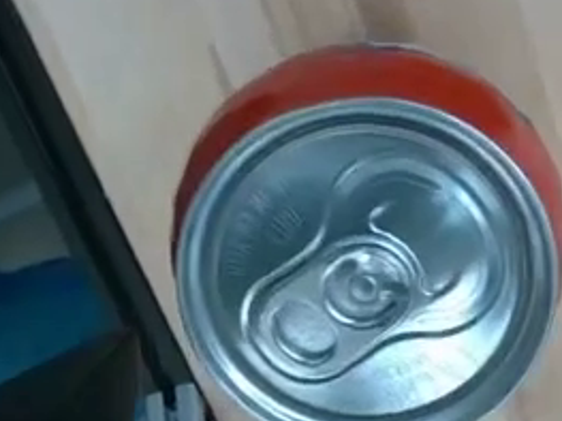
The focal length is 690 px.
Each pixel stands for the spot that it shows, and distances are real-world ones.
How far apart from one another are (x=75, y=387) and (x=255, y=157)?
0.039 metres

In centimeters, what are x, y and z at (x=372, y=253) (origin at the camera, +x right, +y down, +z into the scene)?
(1.3, 0.6, 9.9)

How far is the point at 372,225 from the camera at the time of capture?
9.8 cm

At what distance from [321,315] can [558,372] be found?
0.514ft

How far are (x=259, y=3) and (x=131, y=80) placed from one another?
4.7 centimetres

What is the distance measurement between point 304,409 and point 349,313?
0.059 feet

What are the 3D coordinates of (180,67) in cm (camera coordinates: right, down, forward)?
(-3.0, -4.4, 22.1)

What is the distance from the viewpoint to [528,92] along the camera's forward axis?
0.671 ft

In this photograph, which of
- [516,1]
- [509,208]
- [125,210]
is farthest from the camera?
[125,210]

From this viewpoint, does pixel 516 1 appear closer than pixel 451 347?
No

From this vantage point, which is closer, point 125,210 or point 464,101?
point 464,101

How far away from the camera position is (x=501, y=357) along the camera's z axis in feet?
0.331

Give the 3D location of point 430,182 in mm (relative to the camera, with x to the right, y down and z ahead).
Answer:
(21, -4, 96)

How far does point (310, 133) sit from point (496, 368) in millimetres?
45

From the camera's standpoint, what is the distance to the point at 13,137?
23.4cm

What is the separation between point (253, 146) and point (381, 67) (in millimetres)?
22

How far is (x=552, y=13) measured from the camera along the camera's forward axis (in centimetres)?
19.8

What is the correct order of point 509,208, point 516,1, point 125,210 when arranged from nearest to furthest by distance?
point 509,208
point 516,1
point 125,210

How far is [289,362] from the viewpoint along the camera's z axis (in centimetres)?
10.5

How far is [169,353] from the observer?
0.247 metres

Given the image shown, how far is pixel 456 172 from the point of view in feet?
0.312

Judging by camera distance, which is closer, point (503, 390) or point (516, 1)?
point (503, 390)

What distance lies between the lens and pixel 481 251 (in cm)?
9.7
